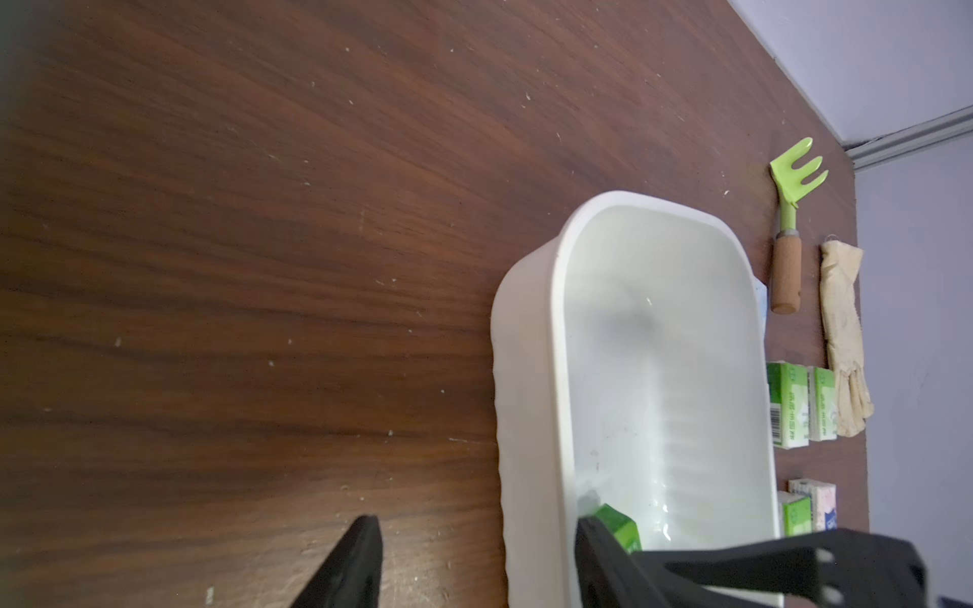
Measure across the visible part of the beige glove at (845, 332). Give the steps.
Actual span ≈ 24.9 cm
Endpoints: (839, 241), (852, 435)
Apparent span = √((852 − 839)² + (435 − 241)²) = 194 px
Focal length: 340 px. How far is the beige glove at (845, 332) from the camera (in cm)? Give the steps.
Distance from the camera = focal length × actual span ÷ apparent span = 340 × 24.9 ÷ 194 = 43.6 cm
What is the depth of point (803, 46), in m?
0.43
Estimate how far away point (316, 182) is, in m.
0.14
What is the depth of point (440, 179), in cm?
17.3
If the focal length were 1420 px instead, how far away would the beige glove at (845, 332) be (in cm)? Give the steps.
Distance from the camera = focal length × actual span ÷ apparent span = 1420 × 24.9 ÷ 194 = 182.3 cm
